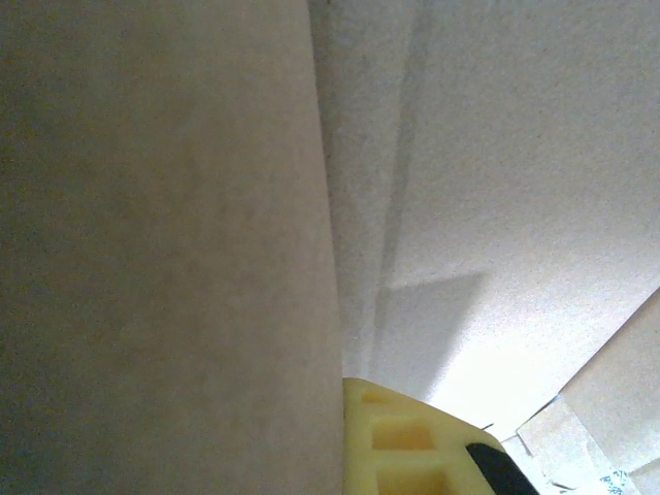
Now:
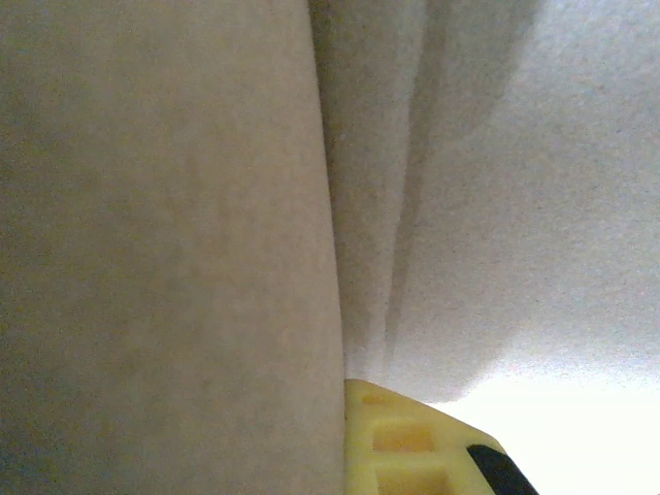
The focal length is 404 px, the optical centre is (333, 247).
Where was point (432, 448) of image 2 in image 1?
on the gripper
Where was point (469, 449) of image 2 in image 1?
on the gripper
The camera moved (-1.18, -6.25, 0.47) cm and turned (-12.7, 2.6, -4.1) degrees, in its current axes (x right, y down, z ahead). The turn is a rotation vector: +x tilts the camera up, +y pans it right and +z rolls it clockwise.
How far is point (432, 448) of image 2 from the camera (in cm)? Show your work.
In image 1: it moves with the camera, so can't triangulate
Estimated depth ≈ 6.6 cm
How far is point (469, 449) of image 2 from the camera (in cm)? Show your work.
In image 1: it moves with the camera, so can't triangulate
Estimated depth ≈ 6.2 cm
